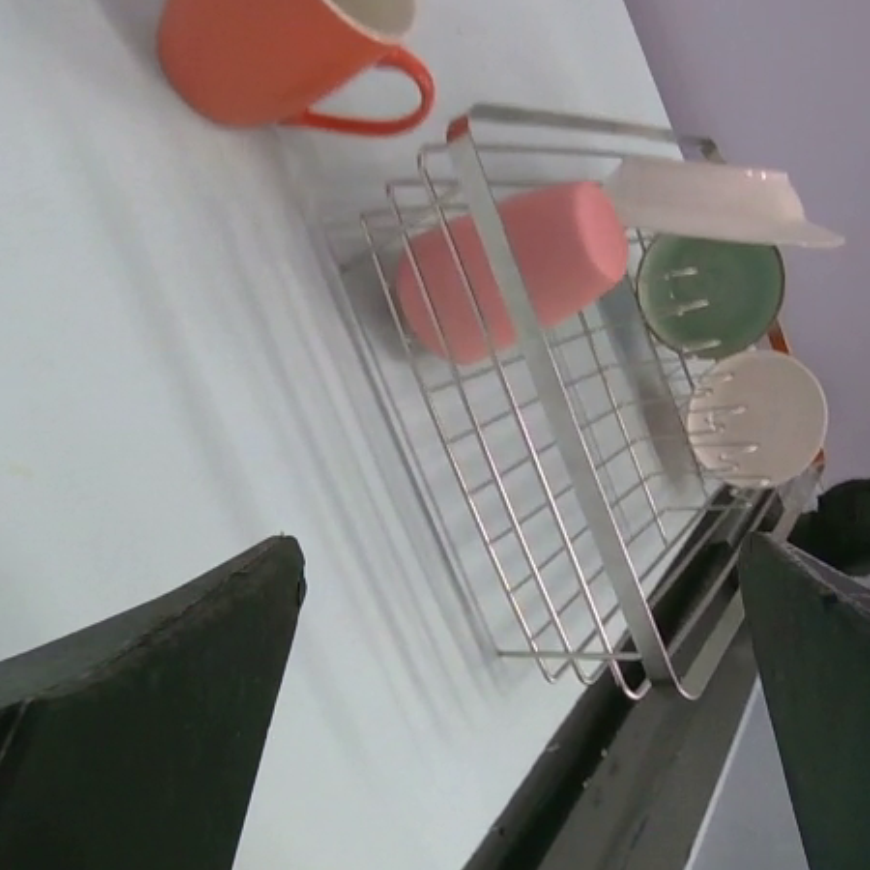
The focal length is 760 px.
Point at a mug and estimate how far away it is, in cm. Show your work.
Position in the image: (248, 58)
Edges: (163, 66), (424, 66)
Span in pixels = 424 - 163 = 261 px
Actual span ≈ 11.4 cm
Depth = focal length × actual span / span in pixels = 760 × 11.4 / 261 = 33.2 cm
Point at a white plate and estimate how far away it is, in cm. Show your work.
Position in the image: (756, 420)
Edges: (687, 418), (826, 418)
Span in pixels = 826 - 687 = 139 px
Actual span ≈ 11.3 cm
Depth = focal length × actual span / span in pixels = 760 × 11.3 / 139 = 61.8 cm
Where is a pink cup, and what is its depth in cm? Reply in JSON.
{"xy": [567, 232], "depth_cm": 35.1}
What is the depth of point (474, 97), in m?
0.55
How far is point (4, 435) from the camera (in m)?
0.25
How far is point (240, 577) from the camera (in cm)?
12.0
